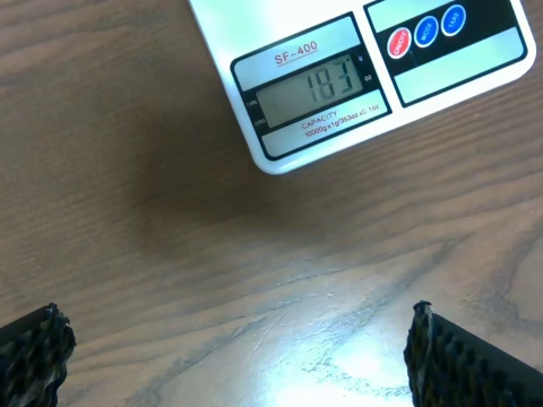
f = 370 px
3D distance between the scale display near (317, 96) and the spot at pixel (284, 188): 5.0 cm.
depth reading for the scale display near (317, 96): 18.7 cm.
range to the spot at pixel (284, 188): 20.0 cm.
lens-to-spot at pixel (33, 287) distance: 19.2 cm.
